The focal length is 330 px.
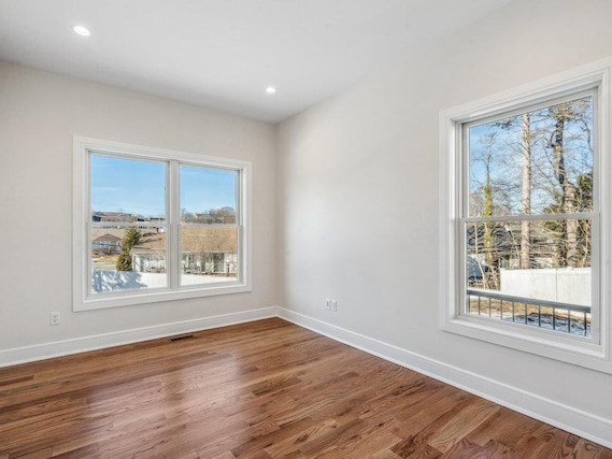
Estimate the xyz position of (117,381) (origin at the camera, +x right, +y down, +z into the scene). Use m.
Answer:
(-1.56, 1.26, 2.74)

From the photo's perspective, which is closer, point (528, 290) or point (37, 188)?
point (528, 290)

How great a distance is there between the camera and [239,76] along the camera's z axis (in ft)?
11.2

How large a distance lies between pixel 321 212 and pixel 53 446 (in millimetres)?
3095

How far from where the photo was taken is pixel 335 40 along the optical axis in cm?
281

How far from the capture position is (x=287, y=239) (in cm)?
467

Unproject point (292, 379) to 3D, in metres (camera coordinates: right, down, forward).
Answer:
(-0.12, 1.26, 2.77)

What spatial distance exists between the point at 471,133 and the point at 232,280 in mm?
3364

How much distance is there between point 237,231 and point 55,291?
2.14m

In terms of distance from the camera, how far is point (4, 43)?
279 cm

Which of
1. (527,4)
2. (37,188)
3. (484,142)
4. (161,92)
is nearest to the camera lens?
(527,4)

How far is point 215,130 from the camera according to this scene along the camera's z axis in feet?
14.2

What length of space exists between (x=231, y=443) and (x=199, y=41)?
3.01m

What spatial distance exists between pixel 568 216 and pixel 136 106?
13.7 ft

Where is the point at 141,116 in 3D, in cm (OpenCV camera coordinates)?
(-188, -129, 378)

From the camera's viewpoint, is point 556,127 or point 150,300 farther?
point 150,300

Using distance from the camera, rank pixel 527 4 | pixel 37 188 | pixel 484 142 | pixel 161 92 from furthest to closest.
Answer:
1. pixel 161 92
2. pixel 37 188
3. pixel 484 142
4. pixel 527 4

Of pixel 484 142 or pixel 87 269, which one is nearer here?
pixel 484 142

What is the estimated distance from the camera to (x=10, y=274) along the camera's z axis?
3.08 metres

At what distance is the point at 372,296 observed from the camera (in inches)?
133

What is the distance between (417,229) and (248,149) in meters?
2.69

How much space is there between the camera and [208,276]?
4404mm

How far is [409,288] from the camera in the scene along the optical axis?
9.87ft
